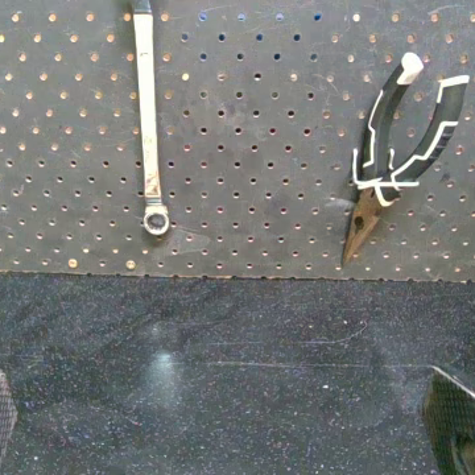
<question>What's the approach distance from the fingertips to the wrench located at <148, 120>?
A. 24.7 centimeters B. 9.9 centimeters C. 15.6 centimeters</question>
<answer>A. 24.7 centimeters</answer>
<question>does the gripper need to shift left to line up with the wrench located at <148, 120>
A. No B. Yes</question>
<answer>B. Yes</answer>
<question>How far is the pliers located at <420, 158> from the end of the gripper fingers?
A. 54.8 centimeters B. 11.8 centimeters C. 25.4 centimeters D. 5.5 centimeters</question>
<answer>C. 25.4 centimeters</answer>
